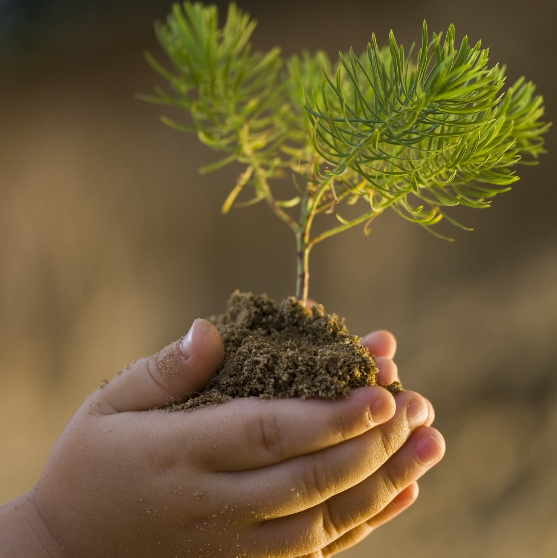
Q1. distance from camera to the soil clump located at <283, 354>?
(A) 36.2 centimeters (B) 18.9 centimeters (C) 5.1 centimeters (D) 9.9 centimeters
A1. (B) 18.9 centimeters

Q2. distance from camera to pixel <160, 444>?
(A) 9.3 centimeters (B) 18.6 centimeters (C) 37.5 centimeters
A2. (B) 18.6 centimeters

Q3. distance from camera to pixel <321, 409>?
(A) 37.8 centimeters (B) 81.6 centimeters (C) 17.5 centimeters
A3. (C) 17.5 centimeters

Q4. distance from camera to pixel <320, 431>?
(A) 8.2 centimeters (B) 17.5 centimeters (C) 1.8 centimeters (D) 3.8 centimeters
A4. (B) 17.5 centimeters

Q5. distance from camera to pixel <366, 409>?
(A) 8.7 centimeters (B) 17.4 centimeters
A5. (B) 17.4 centimeters

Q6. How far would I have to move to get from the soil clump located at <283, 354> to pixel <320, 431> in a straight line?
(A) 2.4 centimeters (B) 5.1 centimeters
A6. (A) 2.4 centimeters

